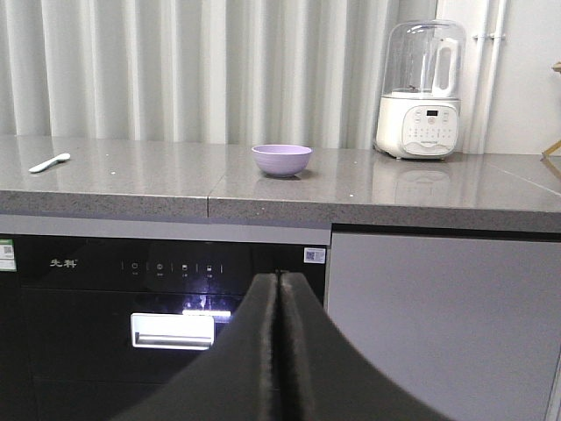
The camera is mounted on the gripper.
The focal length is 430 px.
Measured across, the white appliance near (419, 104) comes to 20.5 cm.
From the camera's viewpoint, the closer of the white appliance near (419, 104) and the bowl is the bowl.
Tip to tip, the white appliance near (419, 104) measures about 35.7 cm.
